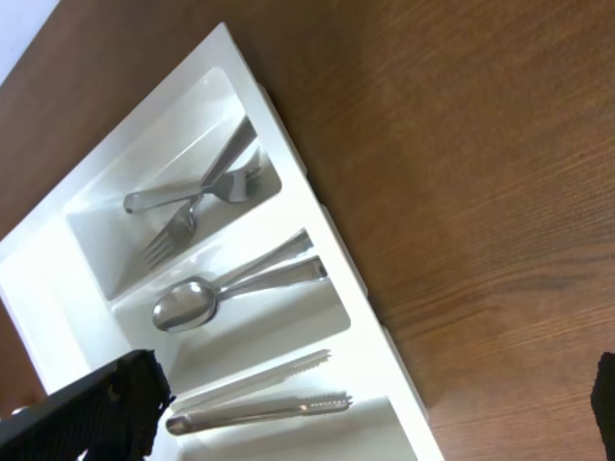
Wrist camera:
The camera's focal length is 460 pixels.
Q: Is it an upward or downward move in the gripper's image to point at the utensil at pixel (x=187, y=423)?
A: Seen from the hand camera, aiming at the utensil at pixel (x=187, y=423) calls for a shift down.
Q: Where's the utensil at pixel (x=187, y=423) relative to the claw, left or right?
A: Relative to my fingers, the utensil at pixel (x=187, y=423) is on my left.
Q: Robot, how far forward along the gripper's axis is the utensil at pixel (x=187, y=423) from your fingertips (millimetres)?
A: Only counting the approach direction, the utensil at pixel (x=187, y=423) is forward of the fingertip plane by 248 mm.
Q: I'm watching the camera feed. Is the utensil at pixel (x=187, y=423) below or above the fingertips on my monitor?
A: The utensil at pixel (x=187, y=423) appears below the fingertips in the photo.
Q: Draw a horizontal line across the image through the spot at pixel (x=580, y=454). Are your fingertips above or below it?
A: The fingertips appear above the spot at pixel (x=580, y=454) in the image.
